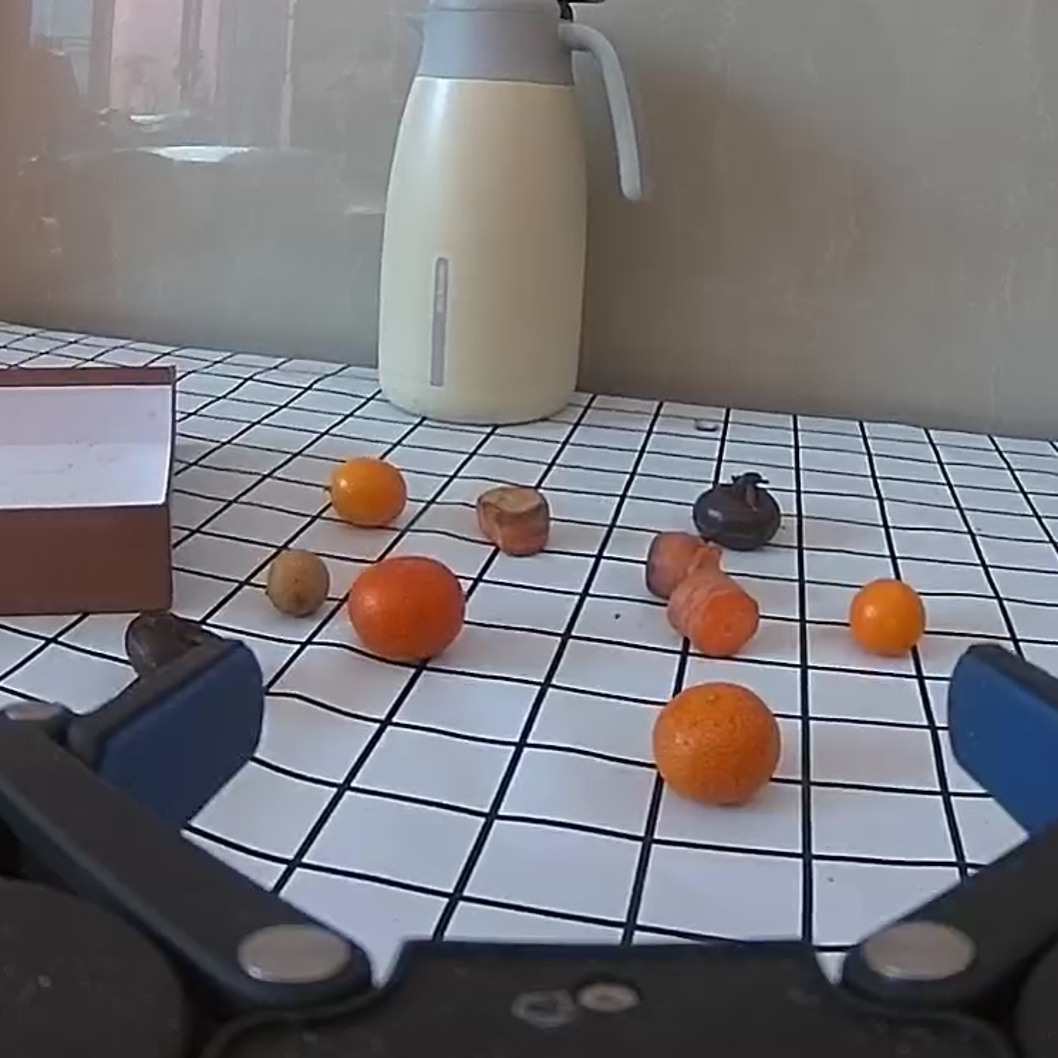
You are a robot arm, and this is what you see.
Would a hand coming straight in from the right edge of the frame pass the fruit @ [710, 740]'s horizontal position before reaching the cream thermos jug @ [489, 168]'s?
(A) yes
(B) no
(A)
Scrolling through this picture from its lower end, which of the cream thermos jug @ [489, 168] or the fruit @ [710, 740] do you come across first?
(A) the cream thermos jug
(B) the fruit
(B)
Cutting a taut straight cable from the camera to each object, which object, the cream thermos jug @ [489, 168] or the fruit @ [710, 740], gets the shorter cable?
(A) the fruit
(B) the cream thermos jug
(A)
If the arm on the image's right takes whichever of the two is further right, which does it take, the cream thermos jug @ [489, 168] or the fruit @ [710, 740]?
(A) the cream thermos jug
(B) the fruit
(B)
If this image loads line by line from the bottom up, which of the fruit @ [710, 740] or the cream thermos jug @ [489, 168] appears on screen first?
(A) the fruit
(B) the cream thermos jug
(A)
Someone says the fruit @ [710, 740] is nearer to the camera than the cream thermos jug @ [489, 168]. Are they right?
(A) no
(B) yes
(B)
